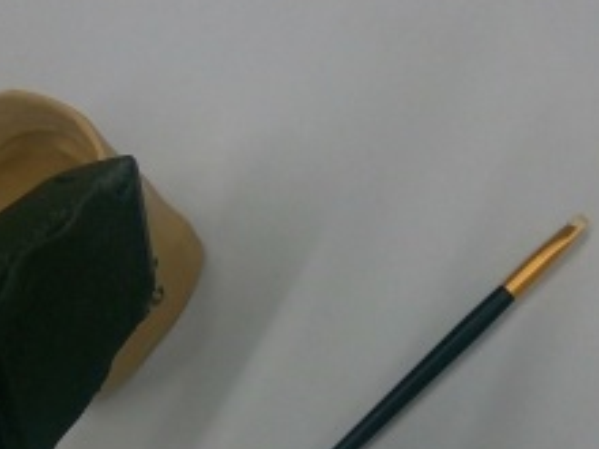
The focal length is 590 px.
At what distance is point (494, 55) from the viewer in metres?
0.242

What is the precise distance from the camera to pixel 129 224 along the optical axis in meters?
0.081

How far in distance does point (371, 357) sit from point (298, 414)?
0.032 metres

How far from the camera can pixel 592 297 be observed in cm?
19.8

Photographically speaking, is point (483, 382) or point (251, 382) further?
point (251, 382)

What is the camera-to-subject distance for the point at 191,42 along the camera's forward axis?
282mm

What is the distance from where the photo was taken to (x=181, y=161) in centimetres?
25.9

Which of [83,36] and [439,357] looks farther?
[83,36]

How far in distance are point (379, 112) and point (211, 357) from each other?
11.8 centimetres

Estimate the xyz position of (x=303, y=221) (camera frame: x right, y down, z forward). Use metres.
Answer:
(0.002, -0.001, 0.235)

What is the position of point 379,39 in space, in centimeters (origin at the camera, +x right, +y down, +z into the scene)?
(3.6, -8.3, 25.9)

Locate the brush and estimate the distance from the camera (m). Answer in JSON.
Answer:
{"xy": [428, 371], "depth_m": 0.201}

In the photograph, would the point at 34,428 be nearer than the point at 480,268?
Yes

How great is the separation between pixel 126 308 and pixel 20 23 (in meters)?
0.279

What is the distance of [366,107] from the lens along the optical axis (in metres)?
0.247

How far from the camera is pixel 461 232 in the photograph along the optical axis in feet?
0.715

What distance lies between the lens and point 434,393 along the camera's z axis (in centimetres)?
20.0

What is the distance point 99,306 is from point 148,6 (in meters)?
0.254
